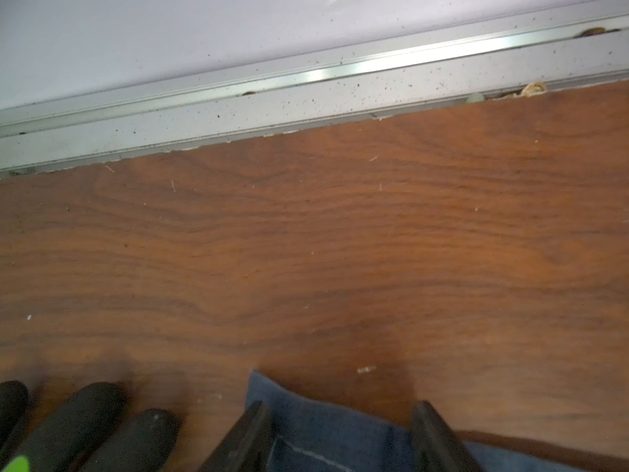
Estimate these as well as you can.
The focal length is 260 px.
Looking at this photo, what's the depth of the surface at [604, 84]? The surface at [604, 84] sits about 10.7 cm away.
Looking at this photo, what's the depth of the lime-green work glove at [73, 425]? The lime-green work glove at [73, 425] sits about 10.3 cm away.
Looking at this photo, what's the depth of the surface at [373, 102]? The surface at [373, 102] sits about 12.8 cm away.
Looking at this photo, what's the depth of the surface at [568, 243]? The surface at [568, 243] sits about 9.4 cm away.
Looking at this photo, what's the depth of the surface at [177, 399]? The surface at [177, 399] sits about 11.2 cm away.
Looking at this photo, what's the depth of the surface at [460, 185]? The surface at [460, 185] sits about 10.9 cm away.
